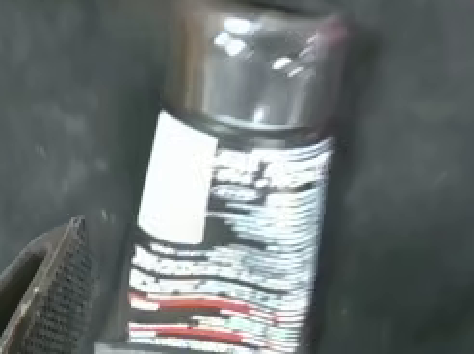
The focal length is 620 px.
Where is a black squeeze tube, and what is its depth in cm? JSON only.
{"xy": [210, 318], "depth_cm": 20.8}
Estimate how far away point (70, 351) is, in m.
0.109
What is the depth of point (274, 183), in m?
0.166
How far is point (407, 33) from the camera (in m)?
0.195
